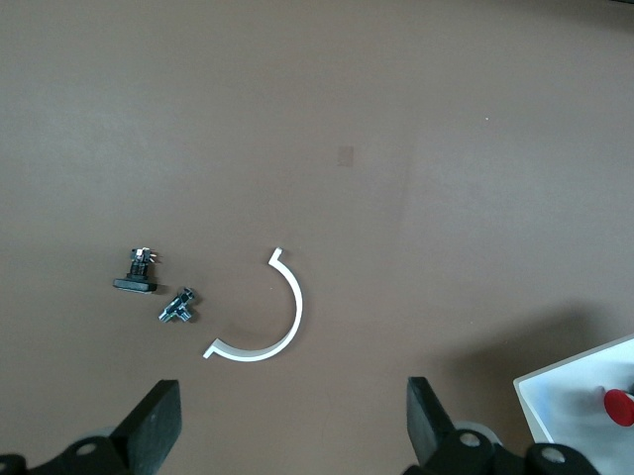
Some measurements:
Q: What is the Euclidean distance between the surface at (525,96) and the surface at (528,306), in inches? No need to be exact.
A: About 12 inches.
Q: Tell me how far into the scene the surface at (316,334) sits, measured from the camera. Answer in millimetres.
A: About 582 millimetres.
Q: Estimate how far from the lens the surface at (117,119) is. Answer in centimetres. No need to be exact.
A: About 56 centimetres.
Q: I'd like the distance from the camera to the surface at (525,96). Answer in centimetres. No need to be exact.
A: About 56 centimetres.
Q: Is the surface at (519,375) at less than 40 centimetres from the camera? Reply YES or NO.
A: NO.
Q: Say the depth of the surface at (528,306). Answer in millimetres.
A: About 581 millimetres.
